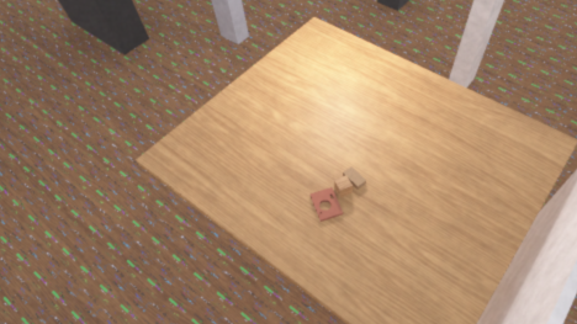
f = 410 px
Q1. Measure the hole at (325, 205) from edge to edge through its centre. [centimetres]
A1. 3.3 centimeters

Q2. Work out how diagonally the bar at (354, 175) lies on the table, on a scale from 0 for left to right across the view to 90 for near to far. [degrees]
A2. 54 deg

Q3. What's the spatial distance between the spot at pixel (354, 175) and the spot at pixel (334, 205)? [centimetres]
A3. 10.8 centimeters

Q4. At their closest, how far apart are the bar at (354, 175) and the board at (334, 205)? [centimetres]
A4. 5.3 centimeters

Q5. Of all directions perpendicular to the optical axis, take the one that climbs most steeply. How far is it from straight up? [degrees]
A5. 53 deg

